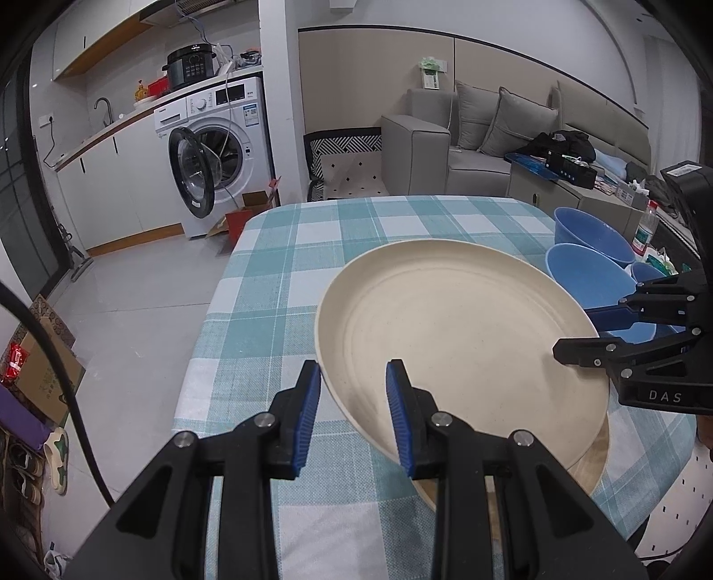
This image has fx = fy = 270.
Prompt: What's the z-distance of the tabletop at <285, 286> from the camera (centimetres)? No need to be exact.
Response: The depth is 36 cm.

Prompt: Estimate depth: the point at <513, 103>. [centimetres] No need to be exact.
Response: Depth: 102 cm.

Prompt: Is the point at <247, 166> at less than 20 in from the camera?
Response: no

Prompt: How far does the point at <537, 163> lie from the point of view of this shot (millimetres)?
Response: That's 775 mm.

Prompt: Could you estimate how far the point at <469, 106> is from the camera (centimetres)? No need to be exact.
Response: I'd say 125 cm.

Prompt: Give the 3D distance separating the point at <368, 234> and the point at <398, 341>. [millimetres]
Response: Roughly 315 mm.

